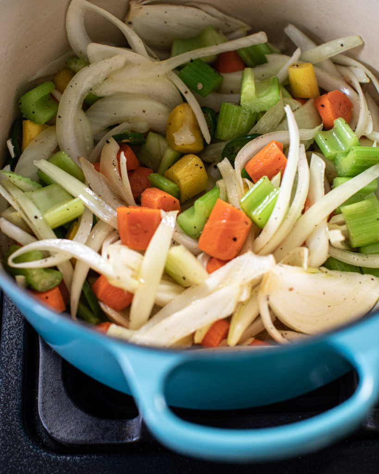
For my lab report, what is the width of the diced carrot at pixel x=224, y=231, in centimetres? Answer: About 2.0 centimetres.
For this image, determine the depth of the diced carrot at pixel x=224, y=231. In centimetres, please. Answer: About 30.4 centimetres.
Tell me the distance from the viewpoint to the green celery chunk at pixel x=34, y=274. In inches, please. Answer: About 11.5 inches.
